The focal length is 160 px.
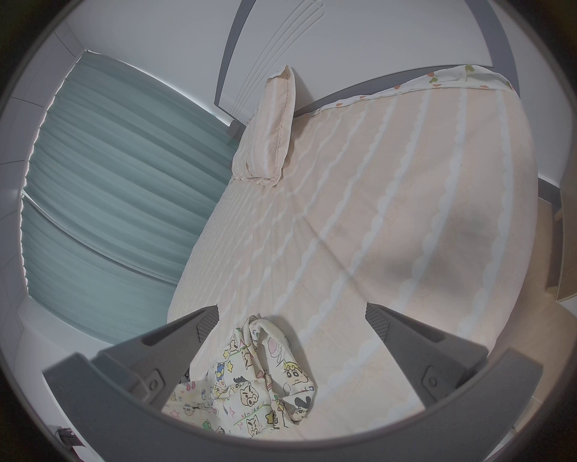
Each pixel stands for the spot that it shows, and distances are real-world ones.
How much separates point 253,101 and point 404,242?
0.975m

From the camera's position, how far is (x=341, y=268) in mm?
210

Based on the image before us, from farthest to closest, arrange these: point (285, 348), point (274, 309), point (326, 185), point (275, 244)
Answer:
point (275, 244) > point (326, 185) > point (274, 309) > point (285, 348)

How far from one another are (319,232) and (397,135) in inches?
9.06

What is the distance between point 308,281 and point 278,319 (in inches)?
3.56

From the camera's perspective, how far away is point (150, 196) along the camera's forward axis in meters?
1.143

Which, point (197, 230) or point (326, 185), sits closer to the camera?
point (326, 185)

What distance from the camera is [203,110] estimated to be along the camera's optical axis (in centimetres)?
114.8

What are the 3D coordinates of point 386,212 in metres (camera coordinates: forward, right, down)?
(0.192, 0.135, -0.026)

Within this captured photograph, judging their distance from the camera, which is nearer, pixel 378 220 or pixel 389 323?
pixel 389 323

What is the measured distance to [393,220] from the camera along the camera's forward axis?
0.595 ft

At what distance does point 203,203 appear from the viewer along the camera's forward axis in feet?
4.698

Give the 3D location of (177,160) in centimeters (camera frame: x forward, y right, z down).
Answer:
(118.6, -103.2, -66.0)

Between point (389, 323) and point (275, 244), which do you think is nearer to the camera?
point (389, 323)

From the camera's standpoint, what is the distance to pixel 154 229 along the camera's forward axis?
1.243 metres

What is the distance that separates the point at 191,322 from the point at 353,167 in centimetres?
31.7

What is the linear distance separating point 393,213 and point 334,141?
26.1 cm

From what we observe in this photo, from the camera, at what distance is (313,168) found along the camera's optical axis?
0.360 metres

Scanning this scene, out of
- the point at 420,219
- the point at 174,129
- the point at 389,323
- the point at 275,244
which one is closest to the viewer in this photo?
the point at 389,323

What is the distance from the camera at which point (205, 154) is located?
1.311 metres

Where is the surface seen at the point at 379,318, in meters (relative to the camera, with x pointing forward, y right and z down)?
(0.072, 0.050, 0.048)

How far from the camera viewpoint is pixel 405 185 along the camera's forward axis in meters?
0.182

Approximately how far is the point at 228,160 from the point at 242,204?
43.84 inches
